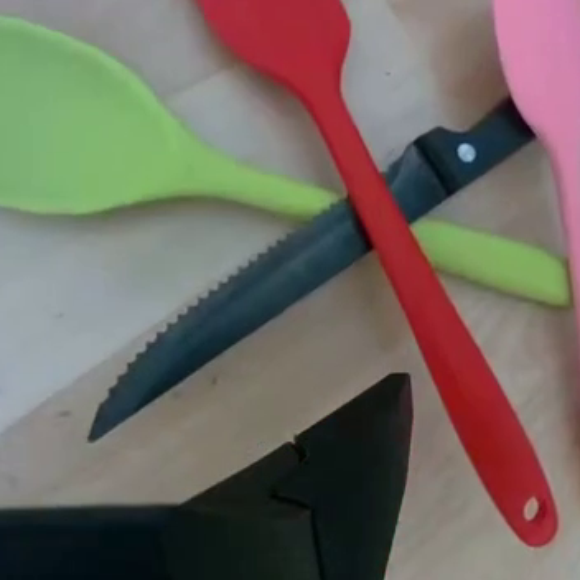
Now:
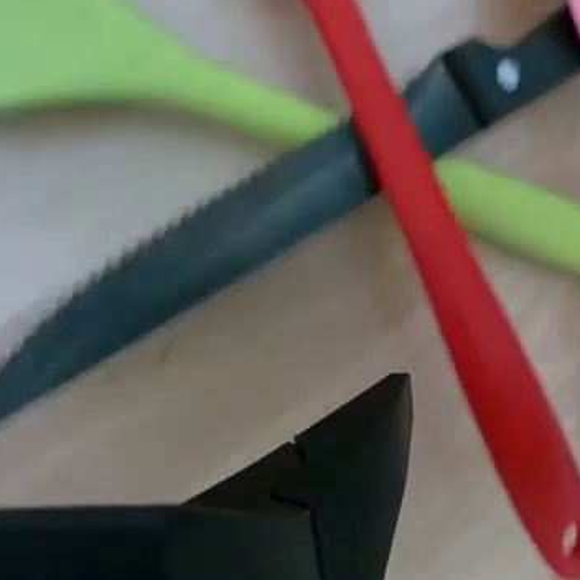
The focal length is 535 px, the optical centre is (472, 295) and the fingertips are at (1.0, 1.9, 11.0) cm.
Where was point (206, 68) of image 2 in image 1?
[239, 169]
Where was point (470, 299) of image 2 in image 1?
[444, 325]
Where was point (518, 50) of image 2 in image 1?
[473, 132]
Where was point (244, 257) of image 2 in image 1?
[272, 305]
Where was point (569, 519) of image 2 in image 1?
[530, 495]
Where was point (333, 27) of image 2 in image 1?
[329, 127]
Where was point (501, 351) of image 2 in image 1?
[471, 367]
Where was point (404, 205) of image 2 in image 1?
[389, 258]
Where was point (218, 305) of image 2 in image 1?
[254, 340]
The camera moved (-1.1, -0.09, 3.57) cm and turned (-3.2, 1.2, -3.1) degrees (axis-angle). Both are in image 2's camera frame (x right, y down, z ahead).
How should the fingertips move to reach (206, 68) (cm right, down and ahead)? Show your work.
In image 1: (239, 169)
Lens distortion: small
Without the rotation = (239, 169) rotated by (3.2, -1.2, 3.1) degrees = (230, 123)
Parallax in y = 123 - 68 = 55 px
Pixels from centre = 123 - 295 = -172 px
Depth = (focal length * move down - pixels from centre * move ahead) / parallax = (535 * (-0.09) - (-172) * 3.57) / 55 = (-48.15 - (-614.04)) / 55 = 565.89 / 55 = 10.3 cm
Right of the camera = (x - centre x) * depth / focal length = (206 - 472) * 10.3 / 535 = -5.1 cm
Down from the camera = (y - centre y) * depth / focal length = (68 - 295) * 10.3 / 535 = -4.4 cm
Offset = (right, down, depth) - fingertips = (-5.1, -4.4, 10.3) - (1.0, 1.9, 11.0) = (-6.1, -6.3, -0.7) cm
Between the fingers? no
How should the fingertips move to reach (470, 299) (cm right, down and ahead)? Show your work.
In image 1: (444, 325)
Lens distortion: small
Without the rotation = (444, 325) rotated by (3.2, -1.2, 3.1) degrees = (432, 293)
Parallax in x = 432 - 470 = -38 px
Pixels from centre = 432 - 472 = -40 px
Depth = (focal length * move right - pixels from centre * move ahead) / parallax = (535 * (-1.1) - (-40) * 3.57) / (-38) = (-588.5 - (-142.8)) / (-38) = -445.7 / (-38) = 11.7 cm
Right of the camera = (x - centre x) * depth / focal length = (470 - 472) * 11.7 / 535 = 0.0 cm
Down from the camera = (y - centre y) * depth / focal length = (299 - 295) * 11.7 / 535 = 0.1 cm
Offset = (right, down, depth) - fingertips = (0.0, 0.1, 11.7) - (1.0, 1.9, 11.0) = (-1.0, -1.8, 0.7) cm
Between the fingers? maybe
